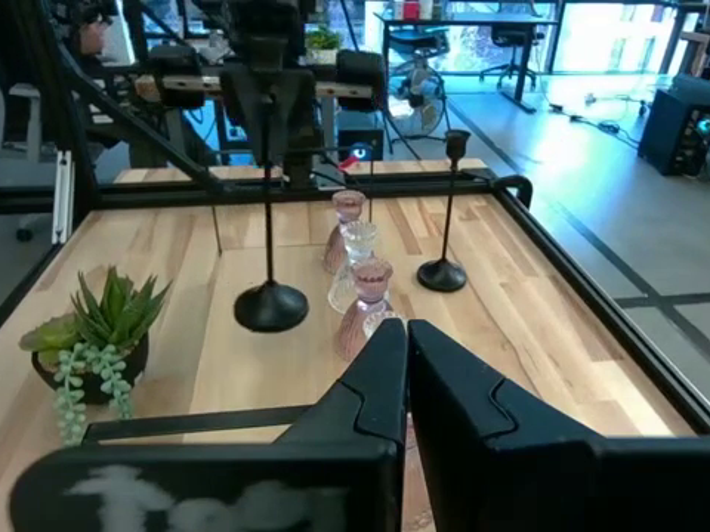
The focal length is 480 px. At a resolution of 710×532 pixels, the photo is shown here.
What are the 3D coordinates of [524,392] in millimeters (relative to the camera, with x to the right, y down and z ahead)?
(25, 19, 71)

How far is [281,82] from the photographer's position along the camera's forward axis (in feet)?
1.22

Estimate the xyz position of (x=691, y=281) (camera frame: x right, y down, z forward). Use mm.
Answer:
(1549, 71, 2161)

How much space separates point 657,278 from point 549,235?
1806mm

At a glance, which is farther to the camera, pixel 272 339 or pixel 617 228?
pixel 617 228

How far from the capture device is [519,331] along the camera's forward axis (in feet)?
1.89

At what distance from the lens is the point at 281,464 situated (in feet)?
0.11

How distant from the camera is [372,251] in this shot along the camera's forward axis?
0.50 metres

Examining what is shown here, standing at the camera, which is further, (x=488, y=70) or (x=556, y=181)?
(x=488, y=70)

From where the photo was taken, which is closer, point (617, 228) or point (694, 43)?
point (617, 228)

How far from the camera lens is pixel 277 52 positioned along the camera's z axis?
1.237 feet

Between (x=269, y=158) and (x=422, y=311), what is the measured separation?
1.037ft

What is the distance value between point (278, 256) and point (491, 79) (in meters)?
4.83

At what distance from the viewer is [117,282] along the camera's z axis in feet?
1.49

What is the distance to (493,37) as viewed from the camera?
405.7 centimetres

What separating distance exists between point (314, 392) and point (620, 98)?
15.723ft

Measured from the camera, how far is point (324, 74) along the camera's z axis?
39.5 centimetres
